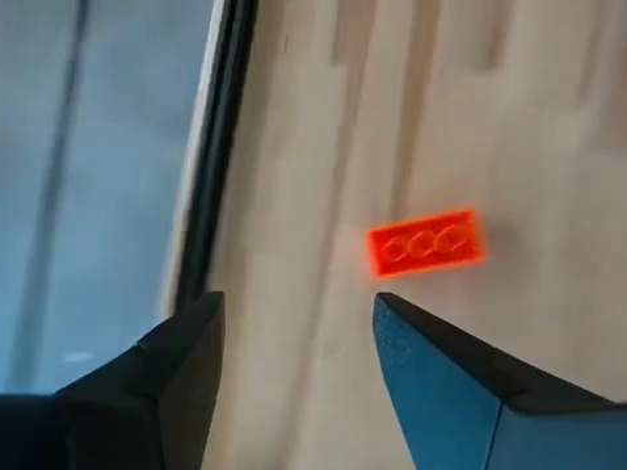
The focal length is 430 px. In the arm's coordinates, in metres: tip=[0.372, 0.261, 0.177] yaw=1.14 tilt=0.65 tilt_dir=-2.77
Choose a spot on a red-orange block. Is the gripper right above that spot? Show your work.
Red-orange block: pixel (429, 243)
Where the gripper would land: (425, 290)
Gap right in the picture ~ 0.006 m
Gap up in the picture ~ 0.028 m
Picture right, in the arm's axes = (cos(yaw), sin(yaw)) = (cos(1.14), sin(1.14)) = (0.418, 0.909)
Picture up, in the arm's axes = (-sin(yaw), cos(yaw)) = (-0.909, 0.418)
Move = gap right * picture right + gap up * picture up = 0.006 * (0.418, 0.909) + 0.028 * (-0.909, 0.418) = (-0.023, 0.017) m
New position = tip + move = (0.372, 0.261) + (-0.023, 0.017) = (0.349, 0.278) m
Distance to move = sqrt((-0.023)**2 + 0.017**2) = 0.029 m
Lined up (within 0.02 m)? 0.029 >= 0.02, so no
